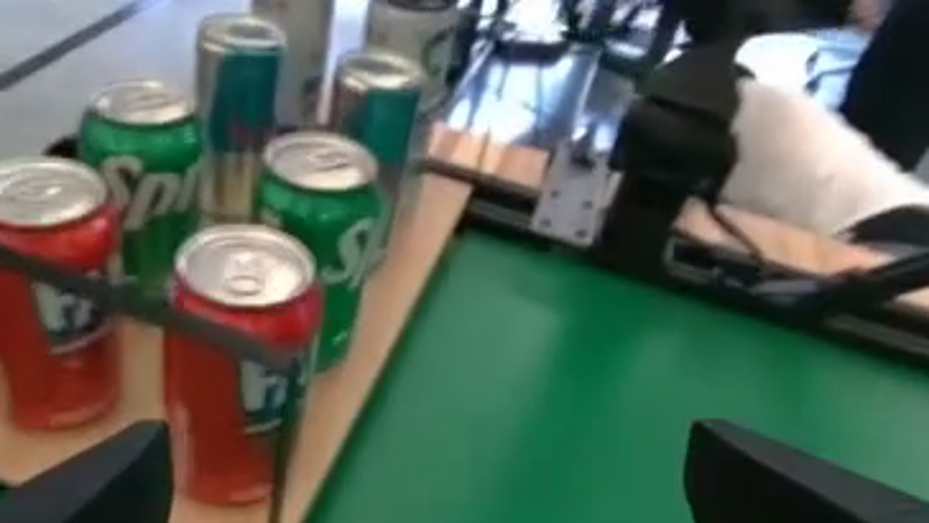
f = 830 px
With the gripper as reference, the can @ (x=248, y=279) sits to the left.
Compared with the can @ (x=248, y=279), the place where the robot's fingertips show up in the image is lower.
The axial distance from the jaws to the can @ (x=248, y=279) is 0.222 m.
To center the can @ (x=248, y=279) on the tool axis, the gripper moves 0.054 m left and 0.045 m down.
